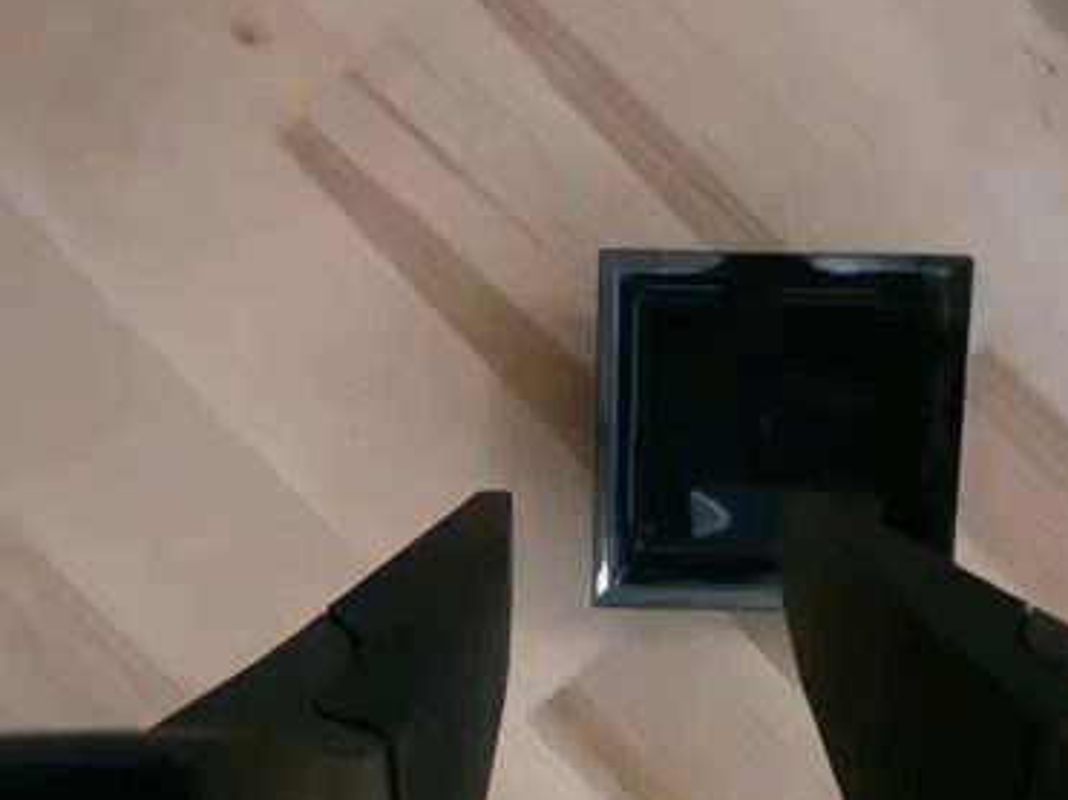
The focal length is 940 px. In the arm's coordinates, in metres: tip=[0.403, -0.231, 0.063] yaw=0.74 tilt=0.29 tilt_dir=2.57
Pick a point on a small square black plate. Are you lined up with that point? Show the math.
Small square black plate: at (778, 355)
Going straight down, the gripper lands at: (654, 444)
Offset right in the image ~ 0.021 m
Offset up in the image ~ 0.016 m
Image right, in the arm's axes = (cos(yaw), sin(yaw)) = (cos(0.74), sin(0.74)) = (0.738, 0.674)
Image up, in the arm's axes = (-sin(yaw), cos(yaw)) = (-0.674, 0.738)
Move = offset right * image right + offset up * image up = 0.021 * (0.738, 0.674) + 0.016 * (-0.674, 0.738) = (0.005, 0.026) m
New position = tip + move = (0.403, -0.231) + (0.005, 0.026) = (0.408, -0.205) m
Distance to move = sqrt(0.005**2 + 0.026**2) = 0.026 m
Lined up (within 0.02 m)? 0.026 >= 0.02, so no
